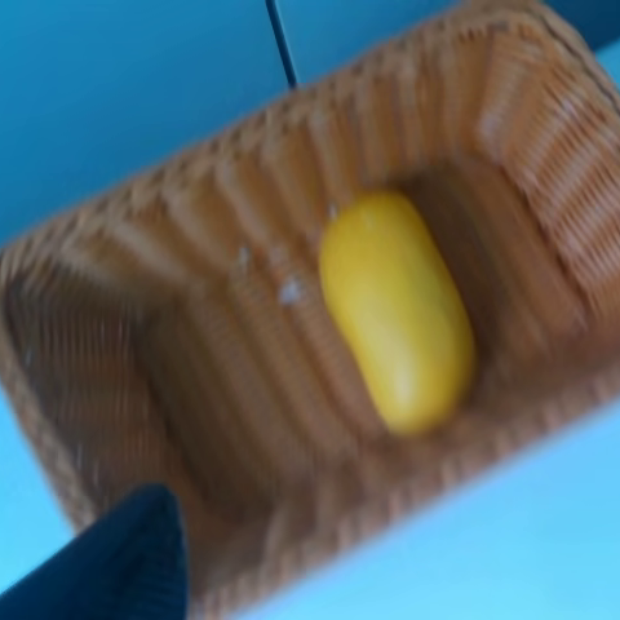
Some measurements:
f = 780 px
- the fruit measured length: 4.7 inches
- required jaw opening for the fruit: 2.5 inches
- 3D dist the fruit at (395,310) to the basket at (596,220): 4.3 inches
